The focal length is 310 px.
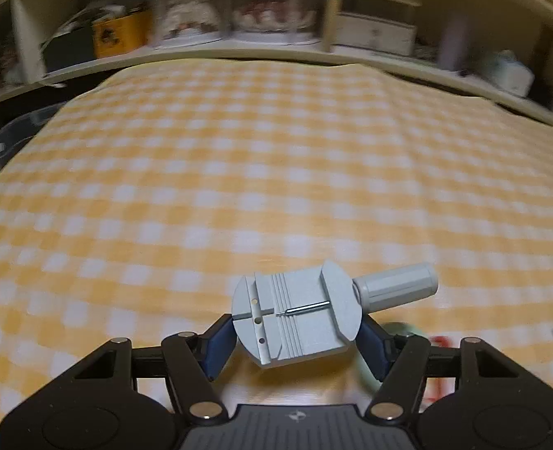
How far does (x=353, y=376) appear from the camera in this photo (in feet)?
0.54

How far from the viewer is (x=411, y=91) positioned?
1.444 feet

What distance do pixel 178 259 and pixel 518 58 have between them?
99.1 cm

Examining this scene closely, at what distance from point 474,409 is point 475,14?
897 mm

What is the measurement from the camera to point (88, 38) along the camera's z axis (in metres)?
0.49

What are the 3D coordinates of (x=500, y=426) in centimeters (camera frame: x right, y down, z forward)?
(4.6, 4.1, 4.1)

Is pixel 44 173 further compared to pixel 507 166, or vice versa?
pixel 507 166

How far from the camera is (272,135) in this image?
1.053 ft

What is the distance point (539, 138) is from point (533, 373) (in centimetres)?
48.9

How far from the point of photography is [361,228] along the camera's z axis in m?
0.25

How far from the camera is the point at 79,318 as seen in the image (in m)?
0.17

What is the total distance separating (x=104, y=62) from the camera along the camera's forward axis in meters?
0.50

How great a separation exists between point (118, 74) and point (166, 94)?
0.17 metres

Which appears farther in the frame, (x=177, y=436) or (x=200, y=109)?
(x=200, y=109)

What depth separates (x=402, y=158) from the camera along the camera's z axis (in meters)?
0.31

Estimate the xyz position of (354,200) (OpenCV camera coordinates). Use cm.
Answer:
(6.9, -2.2, 26.8)

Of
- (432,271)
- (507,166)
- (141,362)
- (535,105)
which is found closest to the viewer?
(141,362)

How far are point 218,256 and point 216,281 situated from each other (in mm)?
22

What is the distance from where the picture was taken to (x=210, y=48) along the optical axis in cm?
49.7

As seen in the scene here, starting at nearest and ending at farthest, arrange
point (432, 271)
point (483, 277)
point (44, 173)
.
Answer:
point (432, 271) < point (483, 277) < point (44, 173)

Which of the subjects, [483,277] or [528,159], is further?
[528,159]

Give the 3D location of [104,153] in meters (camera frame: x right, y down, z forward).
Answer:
(-0.186, -0.080, 0.290)

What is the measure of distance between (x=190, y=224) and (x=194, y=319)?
8.1cm
